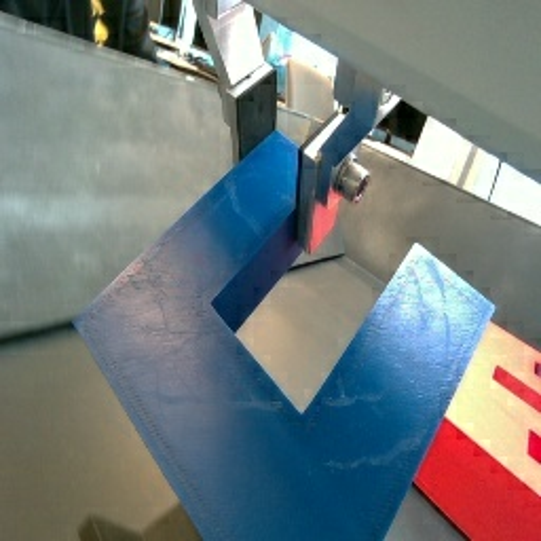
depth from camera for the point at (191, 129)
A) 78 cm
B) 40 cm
B
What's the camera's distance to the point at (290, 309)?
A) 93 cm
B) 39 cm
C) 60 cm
B
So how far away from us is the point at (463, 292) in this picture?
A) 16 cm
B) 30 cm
A
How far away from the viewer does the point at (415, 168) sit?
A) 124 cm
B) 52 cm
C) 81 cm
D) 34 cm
B
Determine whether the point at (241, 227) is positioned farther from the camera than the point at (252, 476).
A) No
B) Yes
B
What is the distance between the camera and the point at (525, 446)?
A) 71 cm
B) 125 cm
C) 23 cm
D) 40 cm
C
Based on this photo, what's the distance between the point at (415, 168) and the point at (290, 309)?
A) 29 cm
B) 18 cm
A
